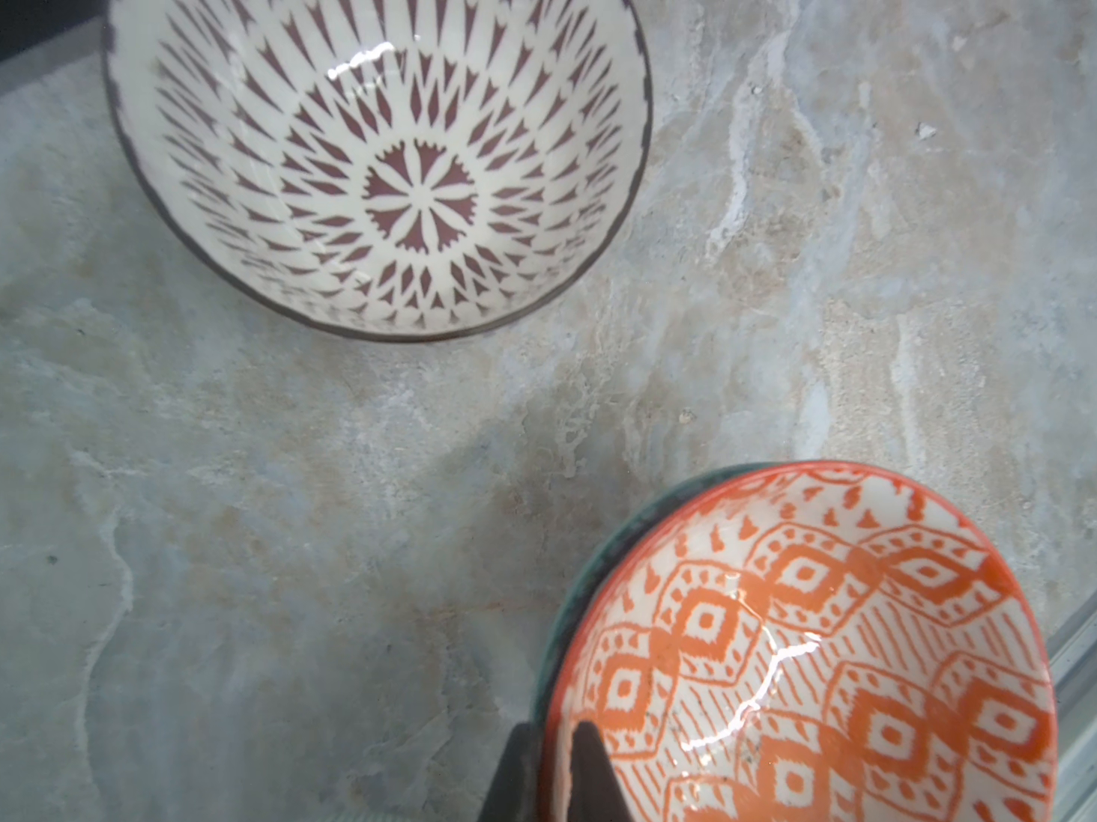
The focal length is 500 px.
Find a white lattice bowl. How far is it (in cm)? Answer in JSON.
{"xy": [390, 157], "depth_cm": 15.3}
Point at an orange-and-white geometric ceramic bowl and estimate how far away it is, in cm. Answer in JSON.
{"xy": [804, 659], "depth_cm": 14.0}
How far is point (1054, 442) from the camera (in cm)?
20.6
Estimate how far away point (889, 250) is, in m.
0.198
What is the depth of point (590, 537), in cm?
16.9
